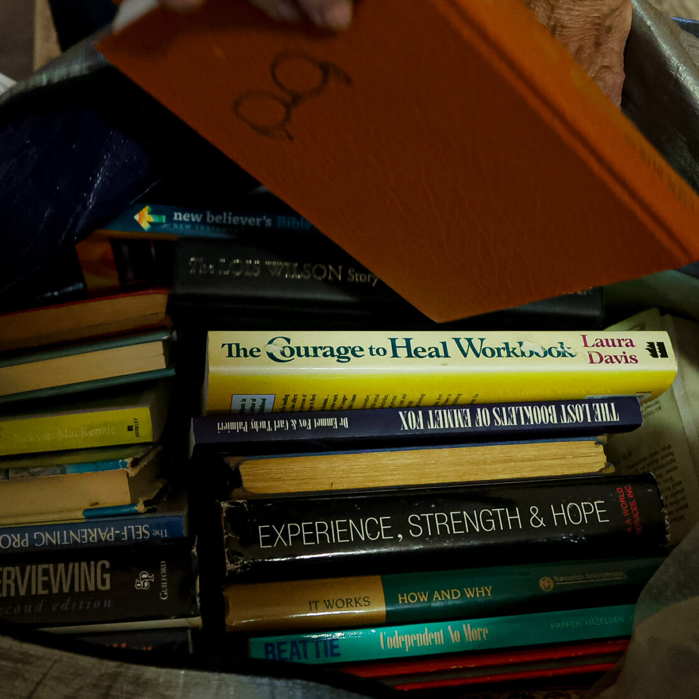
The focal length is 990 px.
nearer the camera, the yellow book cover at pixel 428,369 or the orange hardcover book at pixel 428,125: the orange hardcover book
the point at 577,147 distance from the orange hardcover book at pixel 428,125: 5.1 centimeters
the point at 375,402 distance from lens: 50.7 centimeters
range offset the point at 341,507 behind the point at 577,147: 14.3 centimeters
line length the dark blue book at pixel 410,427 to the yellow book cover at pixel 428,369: 3.0 centimeters
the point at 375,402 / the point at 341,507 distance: 5.9 centimeters
